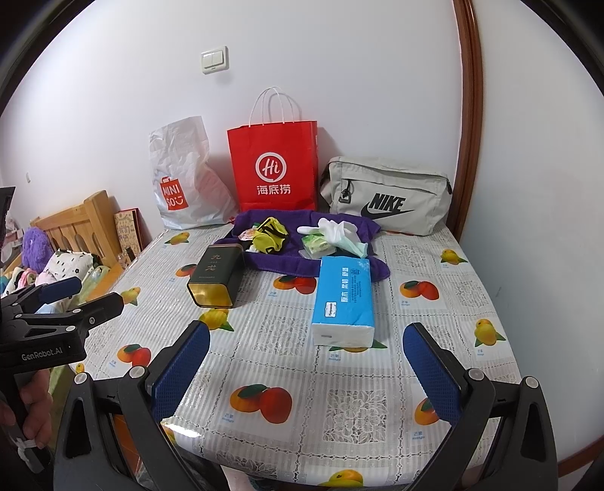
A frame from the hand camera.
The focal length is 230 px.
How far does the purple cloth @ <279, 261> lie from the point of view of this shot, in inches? 18.3
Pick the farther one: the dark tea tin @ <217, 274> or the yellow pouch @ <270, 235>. yellow pouch
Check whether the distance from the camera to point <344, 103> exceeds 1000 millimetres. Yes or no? no
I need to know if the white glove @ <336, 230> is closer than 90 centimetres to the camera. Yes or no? yes
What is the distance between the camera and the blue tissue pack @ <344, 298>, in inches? 13.1
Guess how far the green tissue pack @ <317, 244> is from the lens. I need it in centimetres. 48.6
